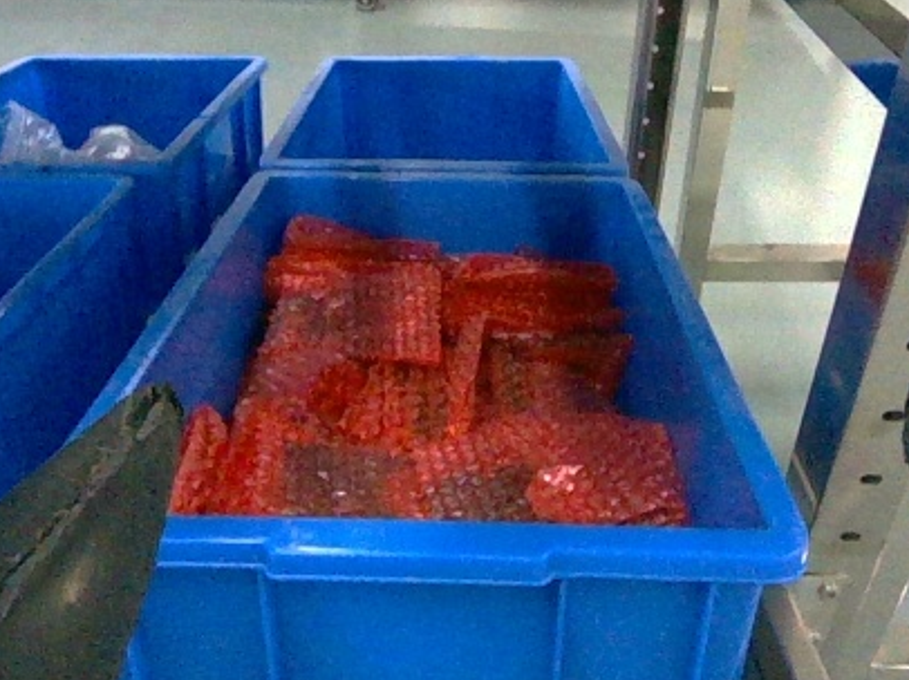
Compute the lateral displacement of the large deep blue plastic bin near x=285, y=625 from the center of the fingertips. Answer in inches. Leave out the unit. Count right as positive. -3.5
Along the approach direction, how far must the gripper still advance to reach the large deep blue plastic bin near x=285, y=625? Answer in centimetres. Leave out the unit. 17.9
